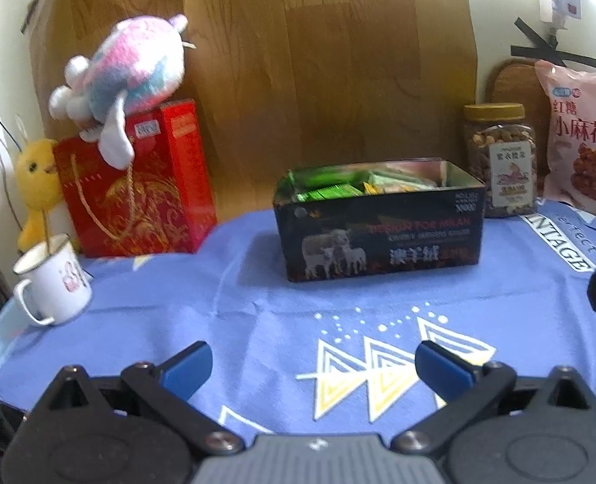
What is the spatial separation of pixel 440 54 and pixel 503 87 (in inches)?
4.53

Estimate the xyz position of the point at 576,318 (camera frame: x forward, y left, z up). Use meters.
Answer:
(0.184, -0.225, -0.057)

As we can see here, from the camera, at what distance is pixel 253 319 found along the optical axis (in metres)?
0.267

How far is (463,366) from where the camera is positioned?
93 mm

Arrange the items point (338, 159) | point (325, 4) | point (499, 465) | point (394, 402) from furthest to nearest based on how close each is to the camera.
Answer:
point (338, 159) → point (325, 4) → point (394, 402) → point (499, 465)

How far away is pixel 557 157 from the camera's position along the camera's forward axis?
1.191ft

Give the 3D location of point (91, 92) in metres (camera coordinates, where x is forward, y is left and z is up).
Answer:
(0.295, 0.244, 0.181)

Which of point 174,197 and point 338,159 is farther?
point 338,159

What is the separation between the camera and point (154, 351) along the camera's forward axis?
0.248m

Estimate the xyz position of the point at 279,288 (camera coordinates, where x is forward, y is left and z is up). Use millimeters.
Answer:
(301, 17, -44)

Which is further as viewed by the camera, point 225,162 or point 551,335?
point 225,162

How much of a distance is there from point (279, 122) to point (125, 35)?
251mm

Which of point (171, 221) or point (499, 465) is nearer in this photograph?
point (499, 465)

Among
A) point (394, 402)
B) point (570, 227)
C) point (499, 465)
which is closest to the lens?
point (499, 465)

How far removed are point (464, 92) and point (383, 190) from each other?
0.225 m

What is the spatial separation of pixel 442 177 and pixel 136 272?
0.400m

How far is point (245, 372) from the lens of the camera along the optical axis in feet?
0.723

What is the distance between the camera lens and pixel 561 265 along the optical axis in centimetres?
24.8

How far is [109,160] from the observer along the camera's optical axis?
1.073ft

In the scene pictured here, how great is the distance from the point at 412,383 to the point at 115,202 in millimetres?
403

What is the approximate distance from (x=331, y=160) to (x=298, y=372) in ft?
1.099

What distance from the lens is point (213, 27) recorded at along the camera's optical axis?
376mm

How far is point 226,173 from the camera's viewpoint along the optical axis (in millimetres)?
490
